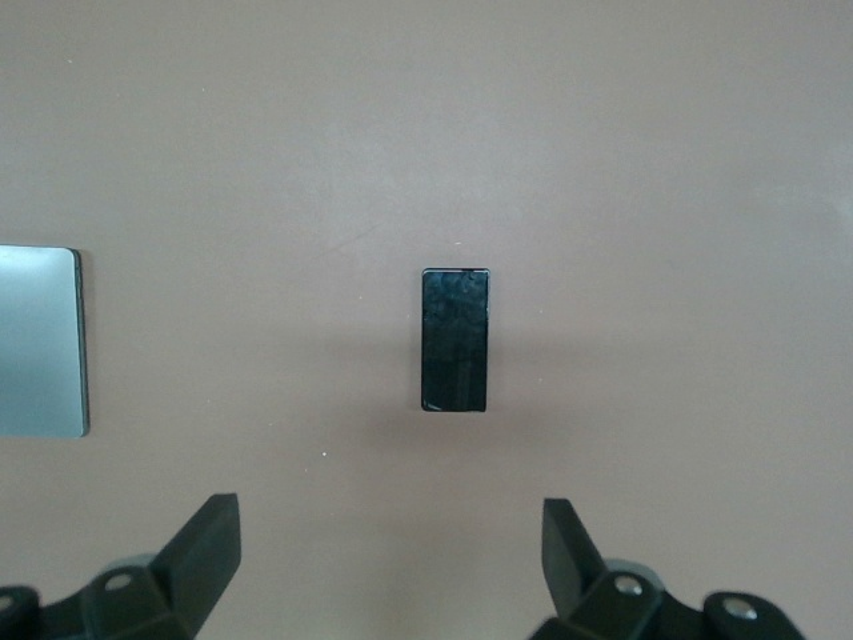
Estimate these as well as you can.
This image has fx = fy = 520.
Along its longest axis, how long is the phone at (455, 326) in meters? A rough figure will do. approximately 0.16 m
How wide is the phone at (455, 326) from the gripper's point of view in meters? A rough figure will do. approximately 0.07 m
